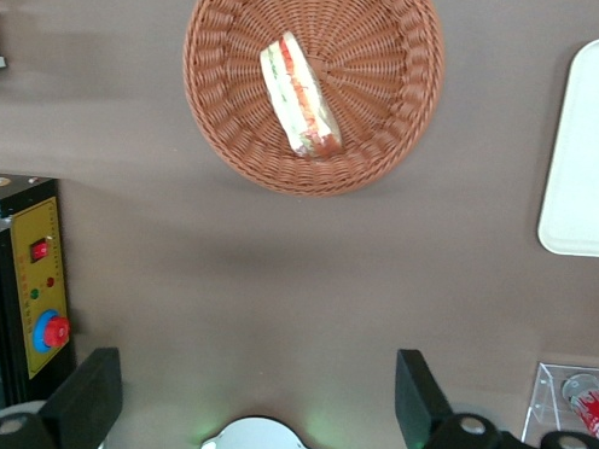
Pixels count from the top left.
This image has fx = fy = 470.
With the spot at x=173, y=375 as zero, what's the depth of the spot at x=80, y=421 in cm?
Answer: Approx. -60.6 cm.
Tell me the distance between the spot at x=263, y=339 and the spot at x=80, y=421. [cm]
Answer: Approx. 58.5 cm.
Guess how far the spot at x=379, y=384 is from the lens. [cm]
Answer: Approx. 70.3 cm.
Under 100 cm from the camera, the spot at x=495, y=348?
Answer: Yes.
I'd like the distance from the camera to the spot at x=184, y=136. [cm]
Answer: Approx. 61.0 cm.
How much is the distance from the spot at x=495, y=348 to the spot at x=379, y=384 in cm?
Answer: Approx. 17.4 cm.
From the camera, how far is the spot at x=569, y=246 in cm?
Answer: Approx. 61.0 cm.
